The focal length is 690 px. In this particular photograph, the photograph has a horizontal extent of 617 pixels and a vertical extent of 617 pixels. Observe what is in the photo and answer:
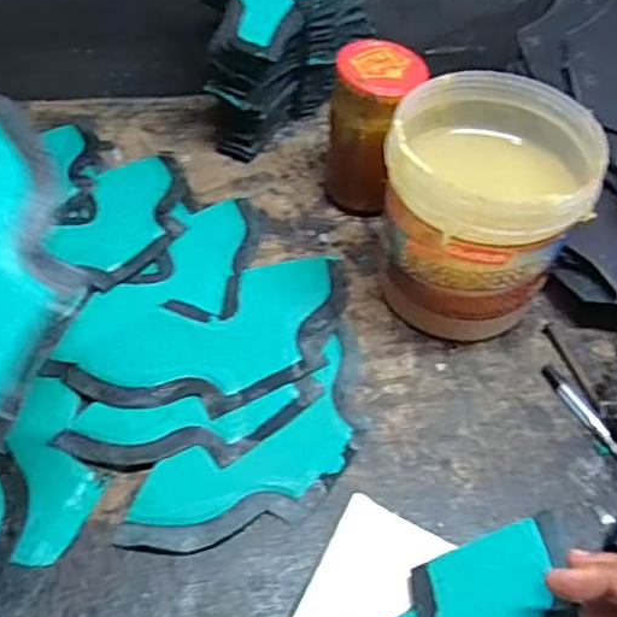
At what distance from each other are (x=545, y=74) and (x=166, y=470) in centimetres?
43.1

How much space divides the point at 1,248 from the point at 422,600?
0.248 meters

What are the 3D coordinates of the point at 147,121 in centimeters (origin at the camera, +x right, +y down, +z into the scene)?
(-13.6, -15.9, 58.9)

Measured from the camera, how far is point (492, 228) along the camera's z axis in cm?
37.0

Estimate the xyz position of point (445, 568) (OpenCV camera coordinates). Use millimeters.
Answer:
(67, 127, 338)

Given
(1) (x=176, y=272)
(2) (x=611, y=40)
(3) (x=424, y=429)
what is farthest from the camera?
(2) (x=611, y=40)

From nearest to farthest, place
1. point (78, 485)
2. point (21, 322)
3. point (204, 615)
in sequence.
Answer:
1. point (21, 322)
2. point (204, 615)
3. point (78, 485)

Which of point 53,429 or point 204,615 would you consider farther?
point 53,429

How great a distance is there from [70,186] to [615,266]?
0.384m

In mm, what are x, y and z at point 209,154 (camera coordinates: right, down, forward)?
(-81, -125, 565)

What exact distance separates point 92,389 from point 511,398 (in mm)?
257

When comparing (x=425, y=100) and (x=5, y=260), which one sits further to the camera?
(x=425, y=100)

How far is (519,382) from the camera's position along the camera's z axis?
443mm

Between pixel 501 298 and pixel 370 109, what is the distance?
148 millimetres

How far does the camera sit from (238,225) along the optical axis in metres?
0.507

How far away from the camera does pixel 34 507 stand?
36.9 cm

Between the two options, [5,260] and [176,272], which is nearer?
[5,260]

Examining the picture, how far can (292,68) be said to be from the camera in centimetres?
54.0

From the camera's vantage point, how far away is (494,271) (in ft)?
1.304

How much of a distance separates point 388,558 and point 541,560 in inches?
3.03

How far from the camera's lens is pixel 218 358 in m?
0.428

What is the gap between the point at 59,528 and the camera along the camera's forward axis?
0.365m

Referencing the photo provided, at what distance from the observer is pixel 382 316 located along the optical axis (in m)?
0.469
